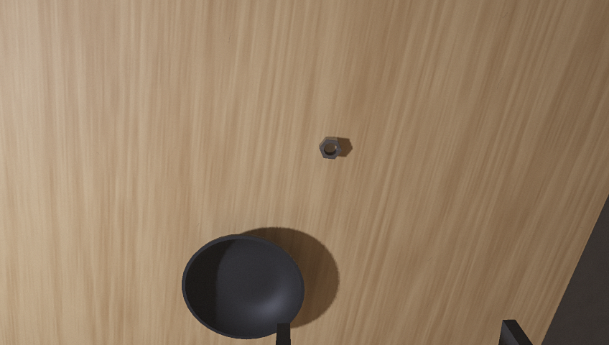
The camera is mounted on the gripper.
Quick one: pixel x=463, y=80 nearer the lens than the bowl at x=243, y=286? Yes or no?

yes

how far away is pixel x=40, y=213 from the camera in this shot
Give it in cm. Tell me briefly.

Pixel x=40, y=213 sits 38.0 centimetres from the camera.

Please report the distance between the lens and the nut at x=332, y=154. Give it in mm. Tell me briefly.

Measured from the camera, the nut at x=332, y=154 is 353 millimetres away.

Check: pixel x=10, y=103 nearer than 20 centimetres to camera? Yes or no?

no

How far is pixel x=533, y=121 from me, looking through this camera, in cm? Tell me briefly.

Relative to the camera, pixel x=533, y=121 sits at a depth of 34.8 centimetres.

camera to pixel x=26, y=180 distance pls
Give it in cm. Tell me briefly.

Relative to the camera, pixel x=26, y=180 sits at a depth of 36.9 centimetres.

